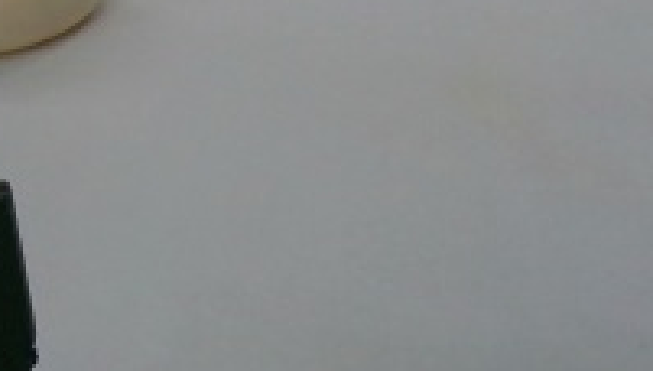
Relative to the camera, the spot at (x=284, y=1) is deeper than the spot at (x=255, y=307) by 17.7 cm.
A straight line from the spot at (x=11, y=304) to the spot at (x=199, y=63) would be 24.5 cm long.
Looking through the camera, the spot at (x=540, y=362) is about 16.6 cm away.
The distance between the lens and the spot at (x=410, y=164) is 23.9 cm.
